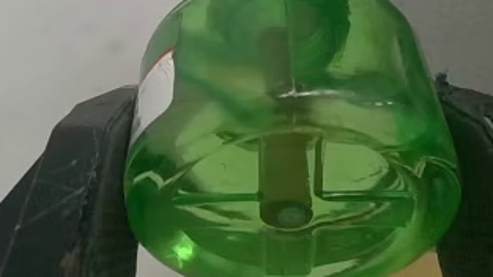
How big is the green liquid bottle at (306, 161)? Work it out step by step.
Physical size ≈ 4.7 cm
Endpoints: (162, 22), (410, 262)
Size in the image = √((410 − 162)² + (262 − 22)²) = 345 px
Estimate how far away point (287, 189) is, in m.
0.07
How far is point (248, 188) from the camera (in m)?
0.08
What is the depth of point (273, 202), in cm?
7.6
